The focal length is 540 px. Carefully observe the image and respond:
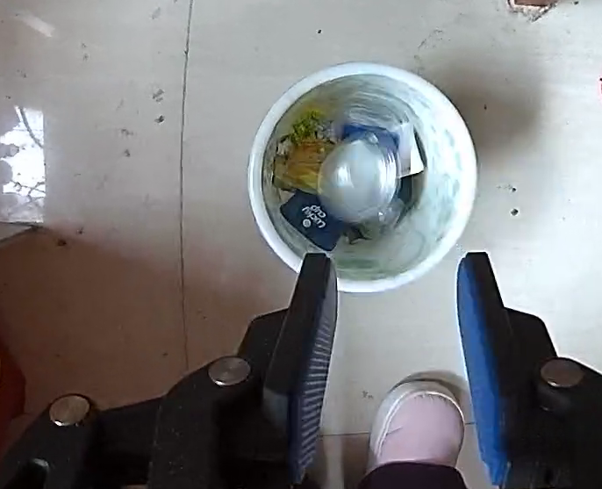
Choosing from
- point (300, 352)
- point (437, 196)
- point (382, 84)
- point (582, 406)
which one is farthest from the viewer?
point (437, 196)

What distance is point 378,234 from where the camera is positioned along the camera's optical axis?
1.653 feet

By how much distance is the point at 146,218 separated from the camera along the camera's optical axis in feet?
1.90

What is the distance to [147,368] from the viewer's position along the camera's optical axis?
61.1cm

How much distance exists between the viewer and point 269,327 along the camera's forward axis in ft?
0.36

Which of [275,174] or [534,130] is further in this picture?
[534,130]

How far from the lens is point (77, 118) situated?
21.88 inches

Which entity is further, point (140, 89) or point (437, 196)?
point (140, 89)

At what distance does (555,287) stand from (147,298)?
48.8cm

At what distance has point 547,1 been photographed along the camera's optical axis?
53.0 centimetres

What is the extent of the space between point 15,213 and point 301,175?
34.9 cm

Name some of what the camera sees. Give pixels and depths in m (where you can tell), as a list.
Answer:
- clear plastic cup (354, 178)
- dark blue wrapper (309, 221): 0.488 m
- white round trash bin (460, 145): 0.417 m

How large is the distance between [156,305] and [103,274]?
0.227ft

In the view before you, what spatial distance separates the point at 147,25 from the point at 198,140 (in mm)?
140

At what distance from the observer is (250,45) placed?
55.2 centimetres

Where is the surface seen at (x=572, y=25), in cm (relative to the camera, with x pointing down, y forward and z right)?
(-26.5, 56.4, 33.3)

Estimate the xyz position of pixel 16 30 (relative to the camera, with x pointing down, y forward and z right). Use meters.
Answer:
(-0.224, 0.531, -0.343)

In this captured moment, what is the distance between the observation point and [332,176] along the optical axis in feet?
1.63
